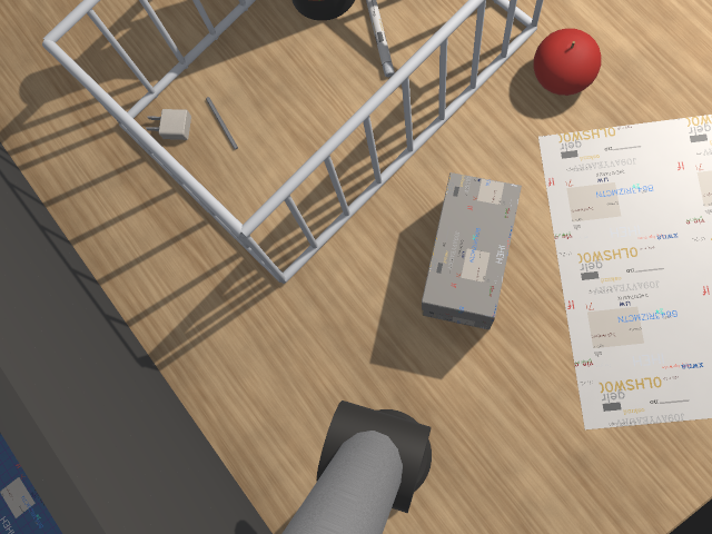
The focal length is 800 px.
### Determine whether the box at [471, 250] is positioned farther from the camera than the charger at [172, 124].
no

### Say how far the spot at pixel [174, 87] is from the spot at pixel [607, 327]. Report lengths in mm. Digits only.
524

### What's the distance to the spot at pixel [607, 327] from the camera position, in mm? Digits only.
777

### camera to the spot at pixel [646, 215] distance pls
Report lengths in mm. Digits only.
798

